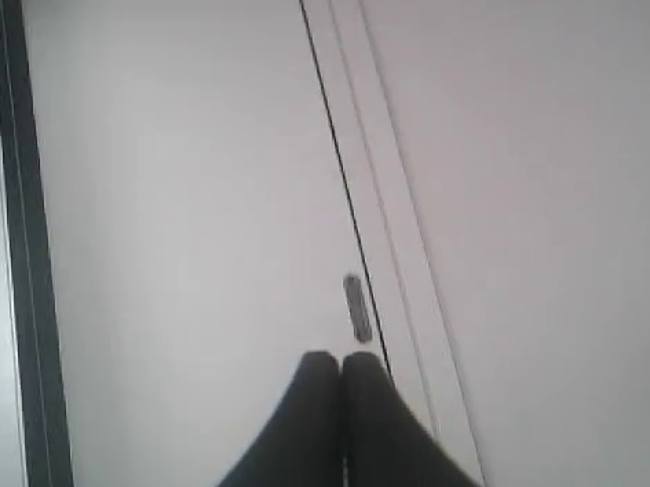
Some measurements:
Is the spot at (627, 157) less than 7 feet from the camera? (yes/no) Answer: Yes.
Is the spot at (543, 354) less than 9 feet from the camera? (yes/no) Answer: Yes.
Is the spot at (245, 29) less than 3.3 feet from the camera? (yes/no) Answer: No.
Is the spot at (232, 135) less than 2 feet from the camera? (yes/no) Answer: No.
